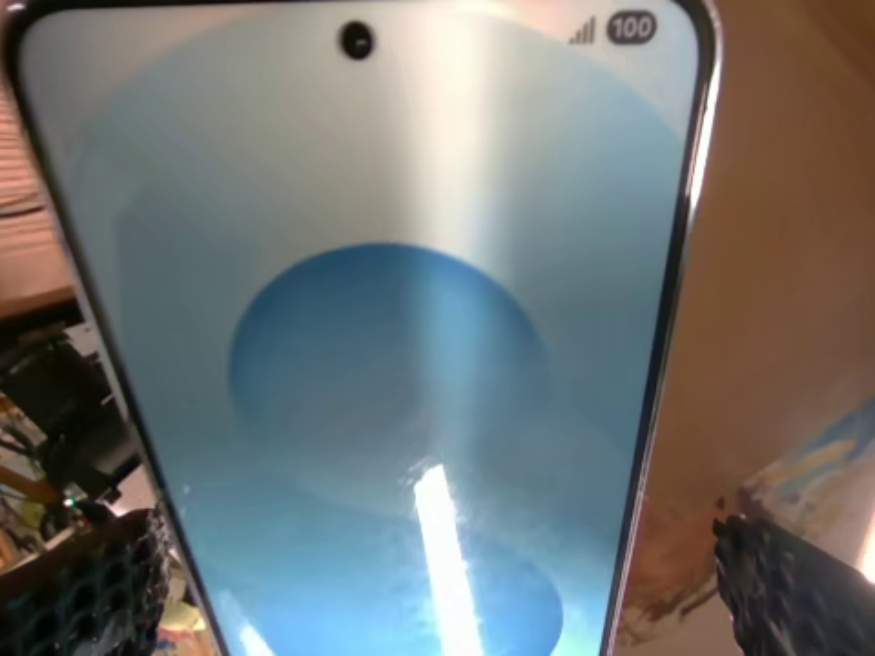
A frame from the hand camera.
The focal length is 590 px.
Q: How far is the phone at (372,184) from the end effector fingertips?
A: It measures 2.3 in.
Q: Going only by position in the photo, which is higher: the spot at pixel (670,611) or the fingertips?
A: The fingertips are higher in the photo.
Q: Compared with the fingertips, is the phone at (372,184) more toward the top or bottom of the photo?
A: The phone at (372,184) is nearer the top of the photo than the fingertips.
